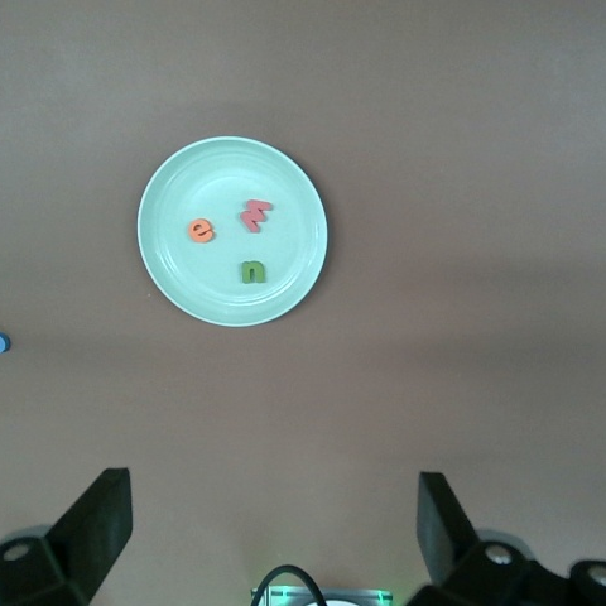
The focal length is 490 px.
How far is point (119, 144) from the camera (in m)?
0.51
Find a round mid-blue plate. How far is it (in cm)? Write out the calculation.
Position in the image: (234, 270)
Opposite edges: (232, 136), (232, 326)
Size in the image = 326 - 136 = 190 px
True size: about 20.0 cm
Depth = focal length * true size / size in the image = 490 * 20.0 / 190 = 51.6 cm
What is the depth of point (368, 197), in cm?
52.0
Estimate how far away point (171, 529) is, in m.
0.65
